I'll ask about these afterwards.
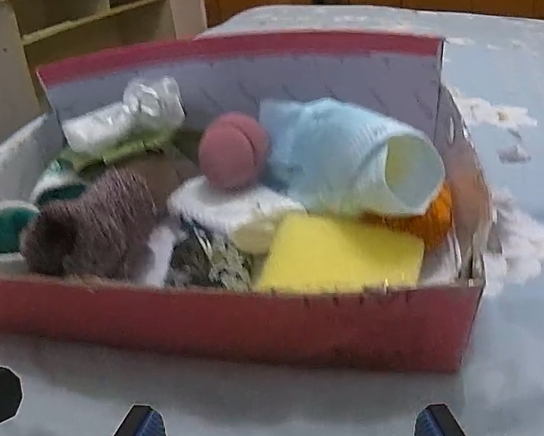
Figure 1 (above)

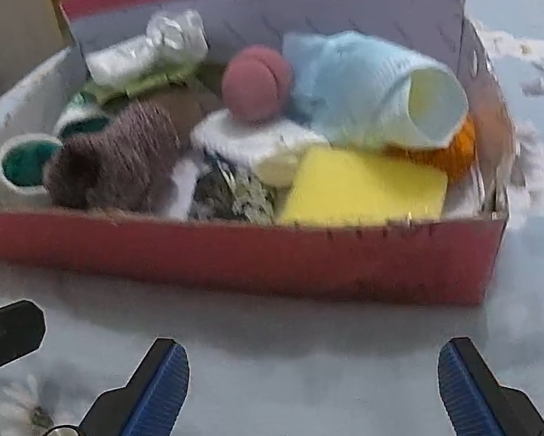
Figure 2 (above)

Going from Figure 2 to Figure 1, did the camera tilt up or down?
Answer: up
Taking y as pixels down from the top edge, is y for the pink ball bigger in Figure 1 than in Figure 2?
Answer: yes
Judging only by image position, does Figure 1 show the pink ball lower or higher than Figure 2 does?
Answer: lower
